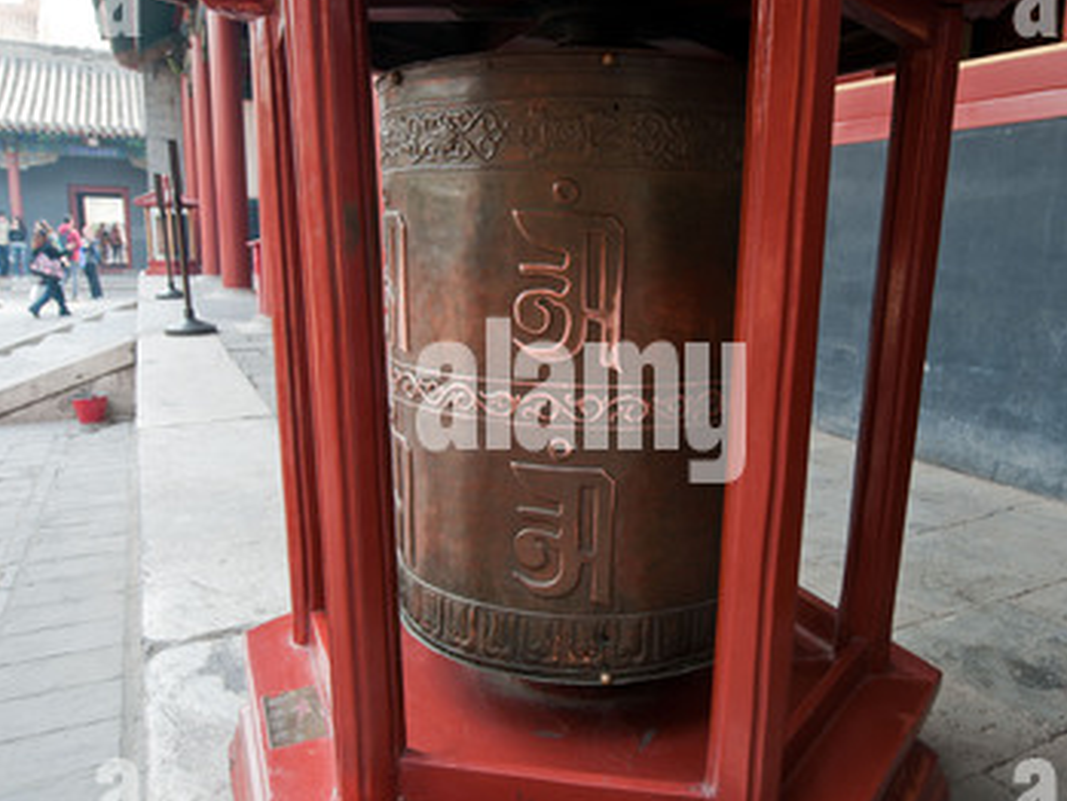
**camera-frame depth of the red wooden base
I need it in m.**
Roughly 1.85 meters.

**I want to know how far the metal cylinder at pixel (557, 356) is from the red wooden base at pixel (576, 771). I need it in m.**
Roughly 0.75 meters.

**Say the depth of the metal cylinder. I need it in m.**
Roughly 1.94 meters.

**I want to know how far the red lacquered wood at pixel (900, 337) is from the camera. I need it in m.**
Roughly 2.12 meters.

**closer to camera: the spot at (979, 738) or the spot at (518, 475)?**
The spot at (518, 475).

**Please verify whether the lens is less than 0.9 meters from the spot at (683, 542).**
Nope.

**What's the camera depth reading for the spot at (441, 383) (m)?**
Roughly 2.05 meters.

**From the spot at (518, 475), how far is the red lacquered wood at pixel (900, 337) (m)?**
Roughly 0.83 meters.

